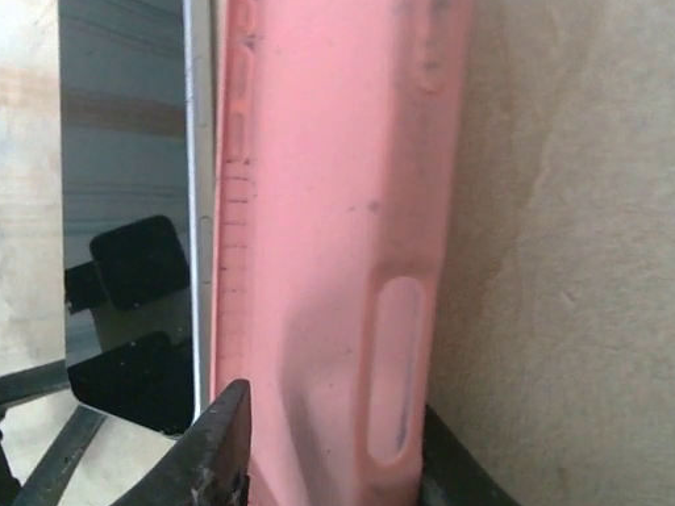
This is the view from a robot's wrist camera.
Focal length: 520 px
Tell me the distance between the camera and the spot at pixel (537, 209). (in inches) Answer in JSON.
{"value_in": 3.1}
Now find how far the spot at pixel (537, 209) is from the spot at pixel (530, 355). (in inches) Answer in JSON.
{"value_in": 0.9}
From where the camera sits, does the spot at pixel (507, 25) lie nearer than the spot at pixel (298, 193)? Answer in JSON.
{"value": true}
